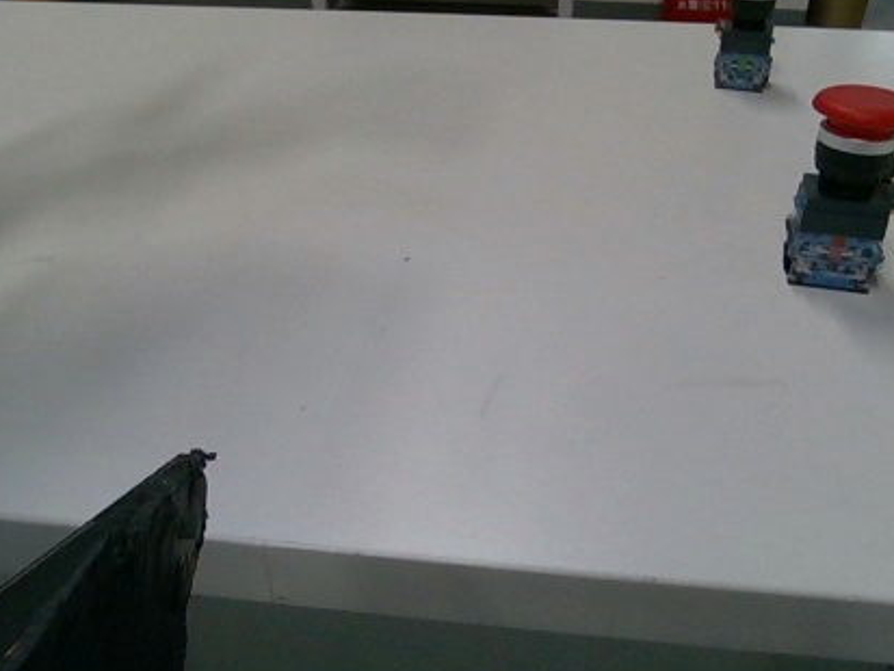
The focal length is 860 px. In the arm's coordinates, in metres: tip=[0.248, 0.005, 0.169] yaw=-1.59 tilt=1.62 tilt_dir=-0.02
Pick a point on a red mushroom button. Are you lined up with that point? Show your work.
Red mushroom button: pixel (849, 193)
Where the gripper would land if it went straight down: below the picture
Gap right in the picture ≈ 0.128 m
Gap up in the picture ≈ 0.225 m
Picture right, in the arm's axes = (cos(yaw), sin(yaw)) = (cos(-1.59), sin(-1.59)) = (-0.019, -1.000)
Picture up, in the arm's axes = (-sin(yaw), cos(yaw)) = (1.000, -0.019)
Move = gap right × picture right + gap up × picture up = 0.128 × (-0.019, -1.000) + 0.225 × (1.000, -0.019) = (0.223, -0.132) m
Goal = tip + move = (0.248, 0.005) + (0.223, -0.132) = (0.471, -0.127) m
Distance to move = √(0.223² + (-0.132)²) = 0.259 m
Lined up (within 0.02 m)? 0.259 ≥ 0.02, so no
